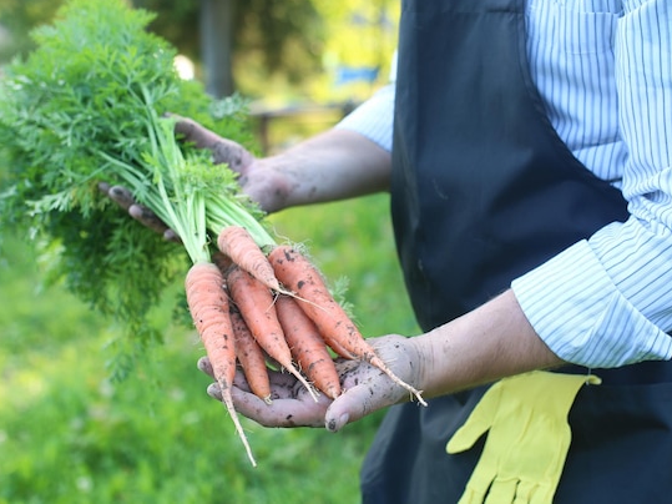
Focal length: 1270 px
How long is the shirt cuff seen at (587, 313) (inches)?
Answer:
4.8 inches.
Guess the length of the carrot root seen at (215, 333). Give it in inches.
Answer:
6.9 inches.
